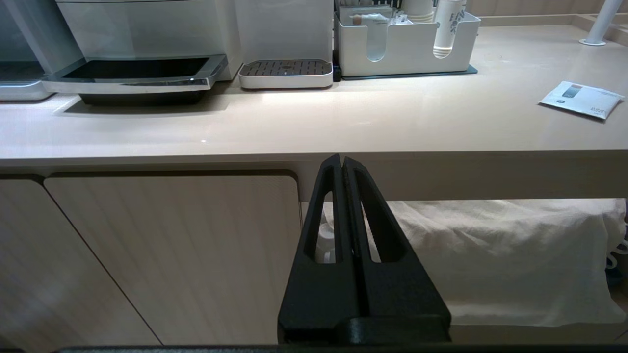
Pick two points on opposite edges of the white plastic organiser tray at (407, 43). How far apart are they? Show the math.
Physical size ~ 9.7 cm
Edges: (407, 24), (409, 73)
Size in the image = sqrt((409 - 407)**2 + (73 - 24)**2) = 49 px
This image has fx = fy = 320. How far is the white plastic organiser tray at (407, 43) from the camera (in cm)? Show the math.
Depth = focal length * physical size / size in the image = 320 * 9.7 / 49 = 63.3 cm
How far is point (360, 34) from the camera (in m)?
0.620
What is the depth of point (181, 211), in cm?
52.8
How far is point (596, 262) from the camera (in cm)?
73.9
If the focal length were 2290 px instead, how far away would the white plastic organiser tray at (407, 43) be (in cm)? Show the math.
Depth = focal length * physical size / size in the image = 2290 * 9.7 / 49 = 453.3 cm
